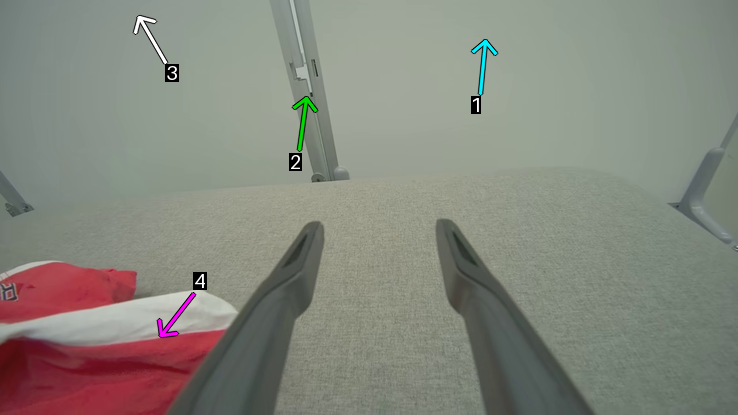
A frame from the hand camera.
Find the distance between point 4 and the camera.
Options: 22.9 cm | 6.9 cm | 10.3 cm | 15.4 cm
15.4 cm
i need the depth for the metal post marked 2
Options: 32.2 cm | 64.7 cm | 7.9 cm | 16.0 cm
64.7 cm
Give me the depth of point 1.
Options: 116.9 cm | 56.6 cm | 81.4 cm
56.6 cm
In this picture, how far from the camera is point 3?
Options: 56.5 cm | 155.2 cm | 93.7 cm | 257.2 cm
56.5 cm
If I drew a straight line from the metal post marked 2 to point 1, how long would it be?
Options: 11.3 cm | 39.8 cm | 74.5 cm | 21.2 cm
39.8 cm
